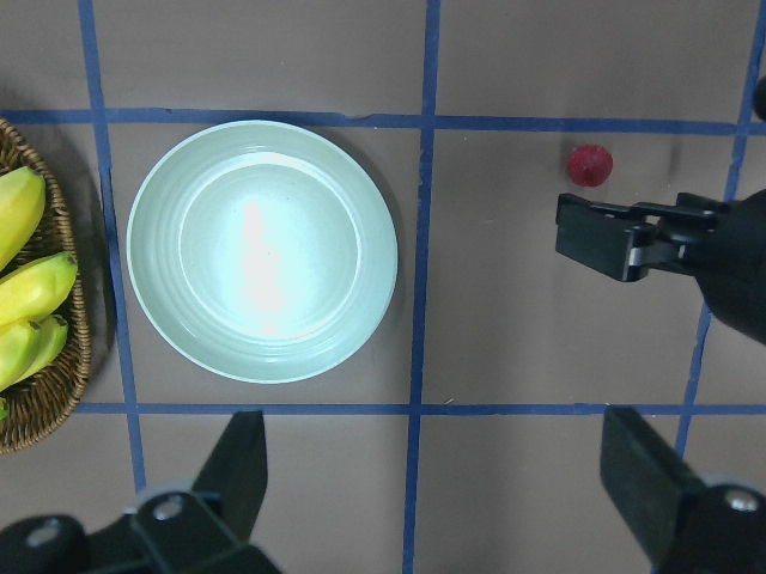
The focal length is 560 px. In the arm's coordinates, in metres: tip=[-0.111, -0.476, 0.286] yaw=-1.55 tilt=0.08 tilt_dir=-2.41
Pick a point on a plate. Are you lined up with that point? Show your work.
Plate: pixel (262, 358)
Where the gripper would land: (397, 243)
Gap right in the picture ≈ -0.107 m
Gap up in the picture ≈ -0.090 m
Picture right, in the arm's axes = (cos(yaw), sin(yaw)) = (cos(-1.55), sin(-1.55)) = (0.021, -1.000)
Picture up, in the arm's axes = (-sin(yaw), cos(yaw)) = (1.000, 0.021)
Move = gap right · picture right + gap up · picture up = -0.107 · (0.021, -1.000) + (-0.090) · (1.000, 0.021) = (-0.092, 0.105) m
Target = tip + move = (-0.111, -0.476) + (-0.092, 0.105) = (-0.203, -0.371) m
Length of the move = √((-0.092)² + 0.105²) = 0.140 m
Lined up (within 0.02 m)? 0.140 ≥ 0.02, so no
